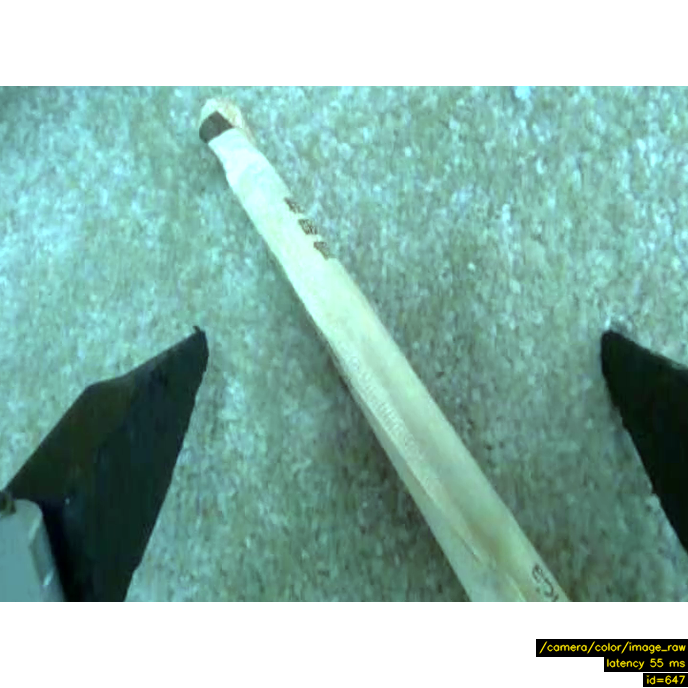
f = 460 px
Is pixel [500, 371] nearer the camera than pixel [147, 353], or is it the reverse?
pixel [500, 371]

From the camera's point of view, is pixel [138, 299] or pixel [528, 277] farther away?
pixel [138, 299]

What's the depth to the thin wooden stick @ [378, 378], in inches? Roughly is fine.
4

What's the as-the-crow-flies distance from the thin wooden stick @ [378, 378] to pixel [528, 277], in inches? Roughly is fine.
2

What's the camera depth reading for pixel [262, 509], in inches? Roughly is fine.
5

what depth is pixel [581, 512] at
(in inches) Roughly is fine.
4

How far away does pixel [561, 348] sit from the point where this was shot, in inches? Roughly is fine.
5

